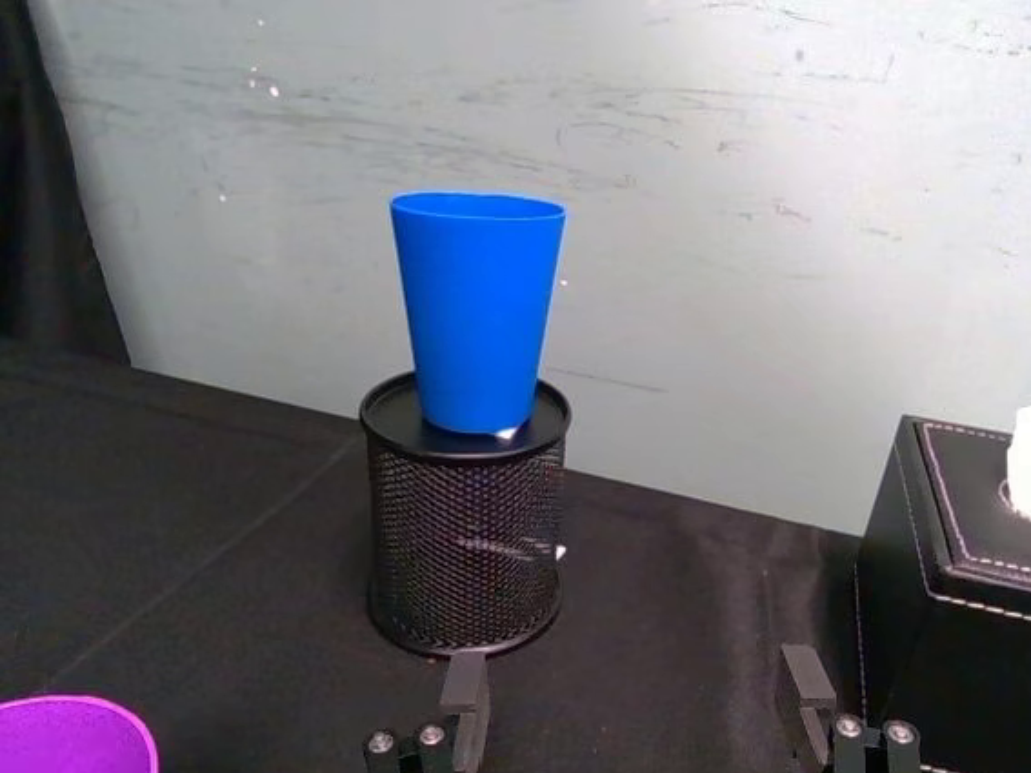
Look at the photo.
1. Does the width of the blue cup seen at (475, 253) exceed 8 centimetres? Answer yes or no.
No.
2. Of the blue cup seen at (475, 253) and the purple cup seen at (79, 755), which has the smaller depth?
The purple cup.
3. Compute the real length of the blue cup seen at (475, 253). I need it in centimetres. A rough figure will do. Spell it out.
Ten centimetres.
